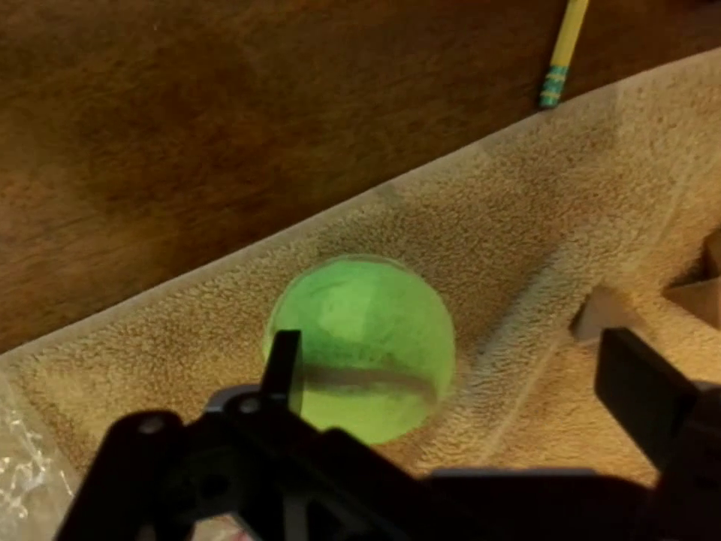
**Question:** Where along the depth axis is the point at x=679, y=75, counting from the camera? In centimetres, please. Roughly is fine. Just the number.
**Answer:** 23

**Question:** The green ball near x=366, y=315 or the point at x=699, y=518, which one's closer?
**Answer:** point at x=699, y=518

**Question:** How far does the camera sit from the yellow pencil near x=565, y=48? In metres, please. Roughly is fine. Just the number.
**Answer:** 0.21

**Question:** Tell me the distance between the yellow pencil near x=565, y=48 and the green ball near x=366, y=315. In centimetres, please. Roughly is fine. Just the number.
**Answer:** 13

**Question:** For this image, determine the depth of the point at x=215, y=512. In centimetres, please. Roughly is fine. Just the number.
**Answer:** 11

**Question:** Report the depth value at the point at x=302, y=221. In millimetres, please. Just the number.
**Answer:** 207

